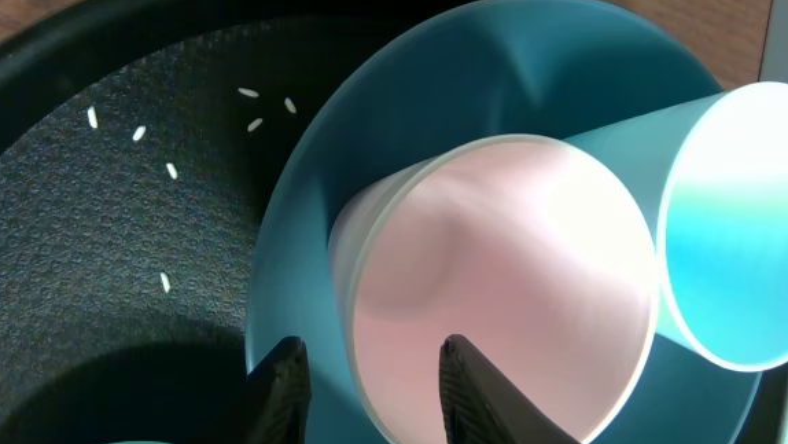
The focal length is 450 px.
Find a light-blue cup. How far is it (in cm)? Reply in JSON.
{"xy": [709, 158], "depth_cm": 15.4}
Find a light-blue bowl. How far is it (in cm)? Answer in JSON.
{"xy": [551, 65], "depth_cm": 16.6}
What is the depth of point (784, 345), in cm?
13.2
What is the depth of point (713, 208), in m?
0.160
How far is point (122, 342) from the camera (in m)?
0.151
